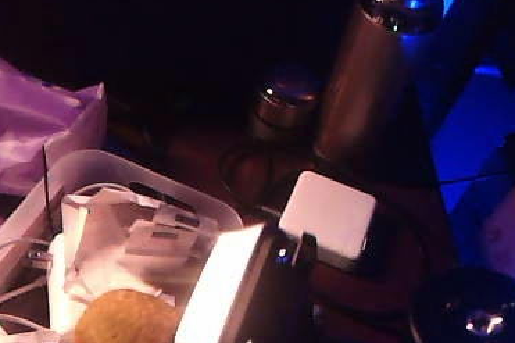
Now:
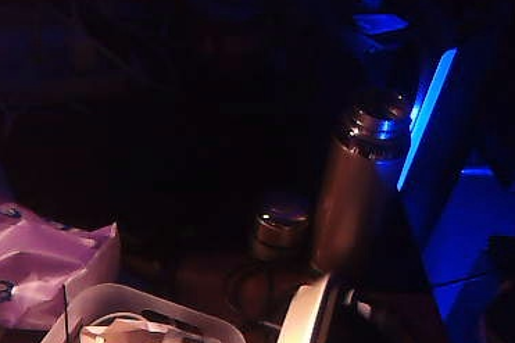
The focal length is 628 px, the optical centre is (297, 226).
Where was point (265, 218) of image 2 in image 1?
[269, 94]
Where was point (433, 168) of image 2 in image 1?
[450, 57]
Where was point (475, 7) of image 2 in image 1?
out of view
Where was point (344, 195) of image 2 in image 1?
[361, 73]
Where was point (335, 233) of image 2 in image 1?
[344, 117]
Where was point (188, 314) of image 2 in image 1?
[180, 190]
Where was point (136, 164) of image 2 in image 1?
[127, 22]
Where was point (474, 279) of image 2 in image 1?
[483, 179]
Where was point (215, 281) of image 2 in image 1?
[210, 158]
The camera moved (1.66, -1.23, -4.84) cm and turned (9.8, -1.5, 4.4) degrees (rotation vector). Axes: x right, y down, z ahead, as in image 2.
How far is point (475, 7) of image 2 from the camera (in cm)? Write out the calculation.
In image 1: out of view, so can't triangulate
Estimated depth: about 84.4 cm
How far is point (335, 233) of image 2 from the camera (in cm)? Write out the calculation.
In image 1: (344, 117)
Lens distortion: small
Corrected for the turn = (344, 117) rotated by (-9.8, 1.5, -4.4) degrees = (355, 221)
Shift in x = 355 - 335 = 20 px
Pixels from centre = 355 - 297 = 58 px
Depth = (focal length * move right - pixels from centre * move ahead) / shift = (628 * 1.66 - 58 * (-4.84)) / 20 = (1042.48 - (-280.72)) / 20 = 1323.2 / 20 = 66.2 cm
